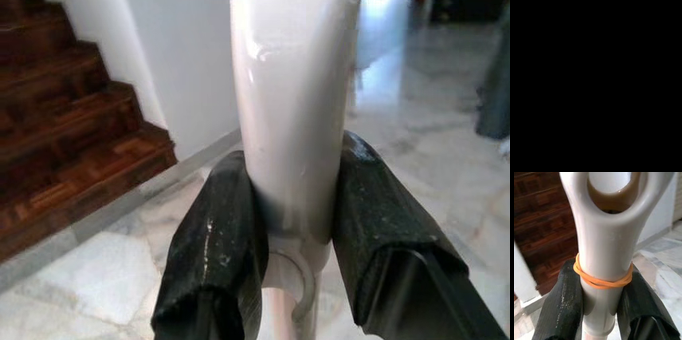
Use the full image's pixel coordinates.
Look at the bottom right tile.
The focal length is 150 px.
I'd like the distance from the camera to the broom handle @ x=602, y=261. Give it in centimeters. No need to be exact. 6 cm.
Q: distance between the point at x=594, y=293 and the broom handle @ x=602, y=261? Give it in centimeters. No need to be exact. 2 cm or so.
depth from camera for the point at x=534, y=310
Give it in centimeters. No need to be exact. Depth: 104 cm.
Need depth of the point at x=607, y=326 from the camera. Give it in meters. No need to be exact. Depth: 0.09 m.
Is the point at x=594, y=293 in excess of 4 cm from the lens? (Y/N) Y.
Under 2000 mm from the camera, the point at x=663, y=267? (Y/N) Y.
